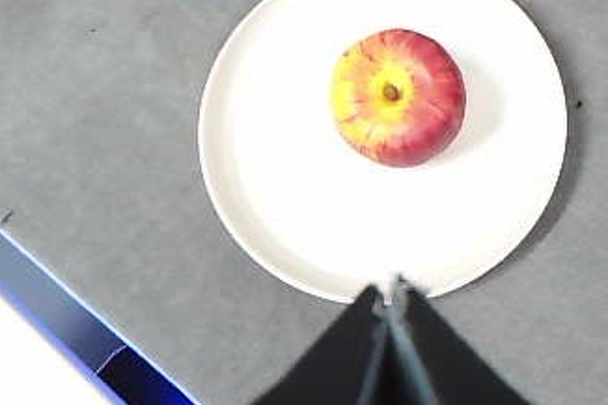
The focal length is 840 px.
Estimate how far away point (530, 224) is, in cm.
43.4
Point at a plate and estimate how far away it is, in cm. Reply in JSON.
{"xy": [336, 223], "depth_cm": 45.4}
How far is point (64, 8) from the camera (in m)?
0.518
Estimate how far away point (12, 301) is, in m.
0.468
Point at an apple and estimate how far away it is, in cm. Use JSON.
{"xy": [398, 96], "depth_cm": 42.2}
